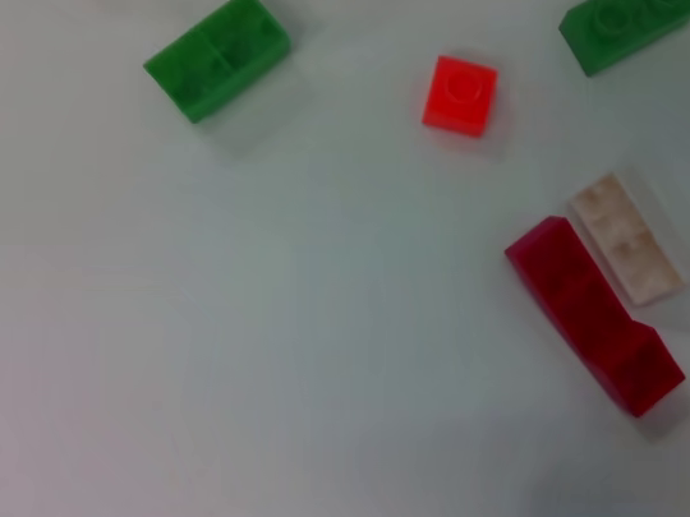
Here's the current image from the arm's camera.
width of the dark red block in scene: 1.6 centimeters
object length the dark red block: 5.1 centimeters
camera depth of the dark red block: 18.9 centimeters
